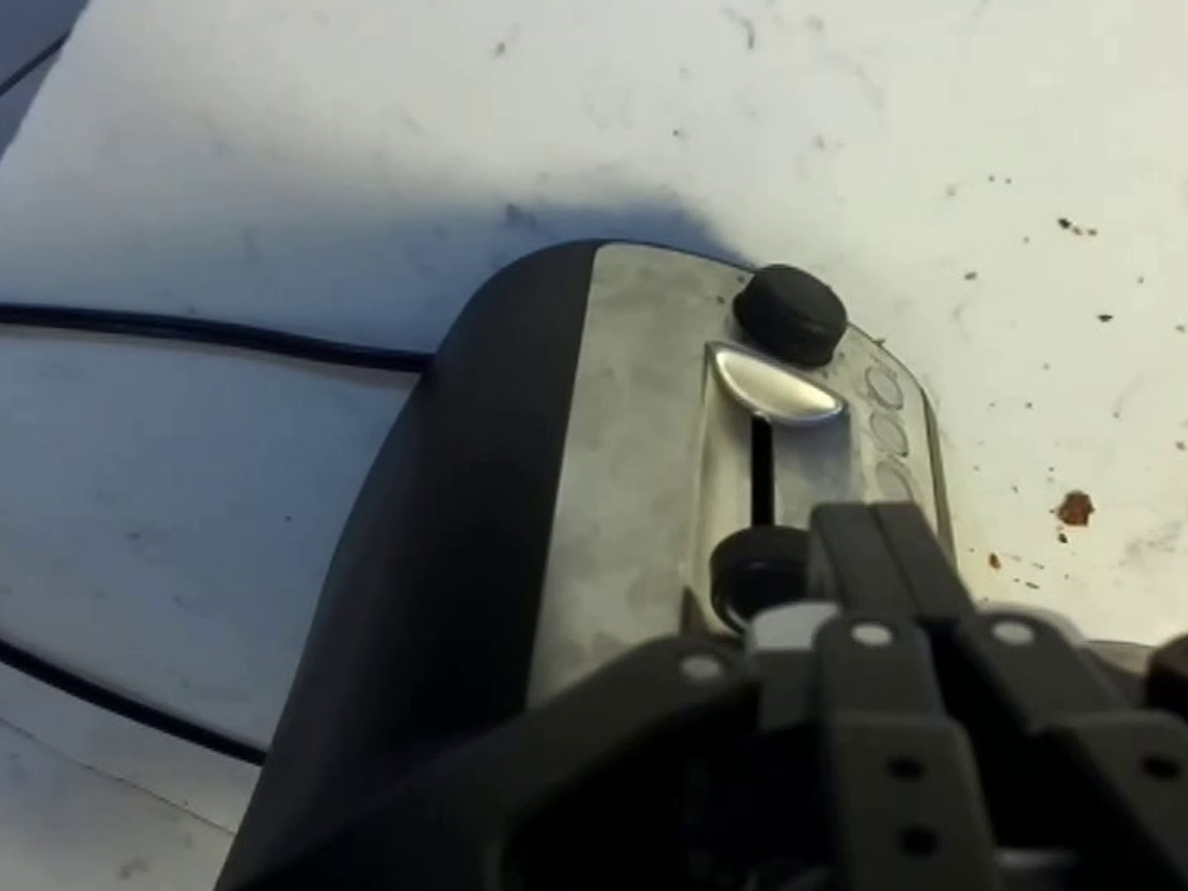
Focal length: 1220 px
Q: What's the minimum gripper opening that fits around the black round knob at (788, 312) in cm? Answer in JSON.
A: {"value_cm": 2.7}
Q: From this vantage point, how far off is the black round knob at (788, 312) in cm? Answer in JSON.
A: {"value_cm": 30.1}
